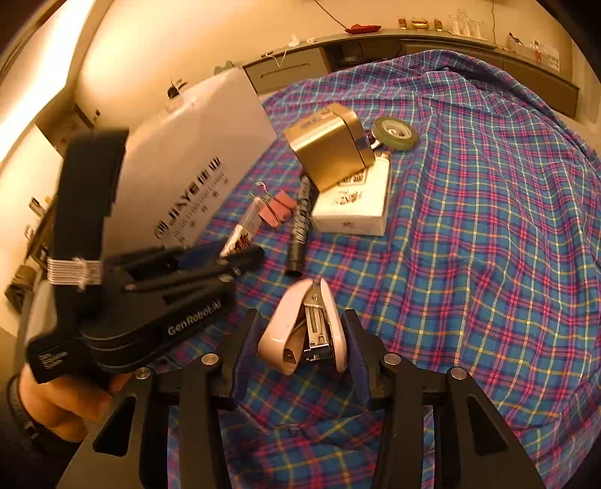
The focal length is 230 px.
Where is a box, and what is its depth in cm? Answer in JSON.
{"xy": [355, 206], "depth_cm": 15.3}
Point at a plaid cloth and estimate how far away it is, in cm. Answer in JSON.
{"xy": [480, 275], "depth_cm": 11.6}
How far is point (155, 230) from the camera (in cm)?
18.7
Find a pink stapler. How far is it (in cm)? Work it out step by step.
Position in the image: (303, 328)
Edges: (266, 328), (341, 324)
Apparent span = sqrt((341 - 266)^2 + (328 - 324)^2) = 75 px
True span: about 3.5 cm
Depth = focal length * true span / apparent span = 230 * 3.5 / 75 = 10.7 cm
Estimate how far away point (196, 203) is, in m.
0.221
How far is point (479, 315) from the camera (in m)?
0.106
